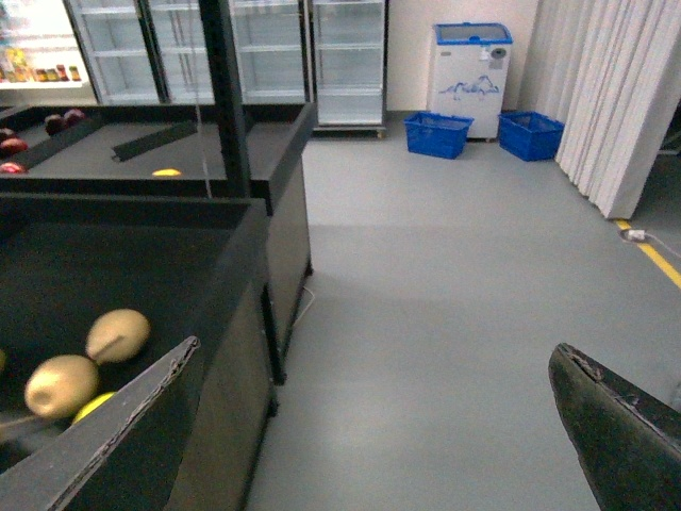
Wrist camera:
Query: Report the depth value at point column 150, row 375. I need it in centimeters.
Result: 8.2 cm or so.
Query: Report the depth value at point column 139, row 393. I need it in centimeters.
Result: 7.7 cm or so.
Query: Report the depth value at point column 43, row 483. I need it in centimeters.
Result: 5.9 cm or so.
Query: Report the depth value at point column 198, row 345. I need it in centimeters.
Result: 9.7 cm or so.
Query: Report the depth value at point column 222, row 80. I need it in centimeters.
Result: 84.9 cm or so.
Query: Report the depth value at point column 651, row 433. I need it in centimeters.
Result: 7.1 cm or so.
